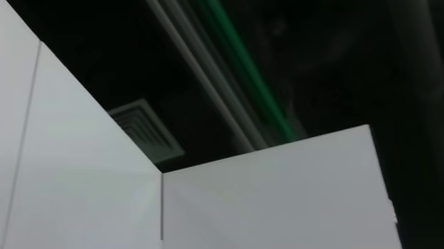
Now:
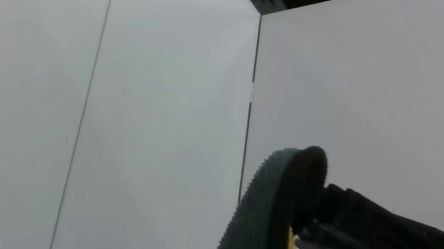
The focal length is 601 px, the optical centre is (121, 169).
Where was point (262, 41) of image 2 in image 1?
[166, 198]
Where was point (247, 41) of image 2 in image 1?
[152, 200]
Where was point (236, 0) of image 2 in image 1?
[139, 162]
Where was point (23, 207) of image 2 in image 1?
out of view
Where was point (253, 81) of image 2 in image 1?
[162, 239]
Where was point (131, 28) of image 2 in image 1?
[38, 201]
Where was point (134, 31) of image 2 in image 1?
[42, 203]
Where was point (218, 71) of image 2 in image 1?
[127, 233]
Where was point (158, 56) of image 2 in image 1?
[67, 226]
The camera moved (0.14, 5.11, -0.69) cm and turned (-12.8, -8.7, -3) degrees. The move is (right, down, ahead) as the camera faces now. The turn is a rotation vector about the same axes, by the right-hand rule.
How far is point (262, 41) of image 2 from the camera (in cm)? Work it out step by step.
Match in image 1: (166, 198)
Lens distortion: small
Without the rotation = (166, 198) rotated by (12.8, 8.7, 3) degrees = (263, 66)
Shift in y = 66 − 41 = 25 px
Pixels from centre = 66 − 169 = -103 px
Depth = (focal length × move down − pixels from centre × move ahead) / shift = (601 × 5.11 − (-103) × (-0.69)) / 25 = (3071.11 − 71.07) / 25 = 3000.04 / 25 = 120.0 cm
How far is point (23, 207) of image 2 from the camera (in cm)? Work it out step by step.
Match in image 1: out of view, so can't triangulate
Depth ≈ 61.5 cm
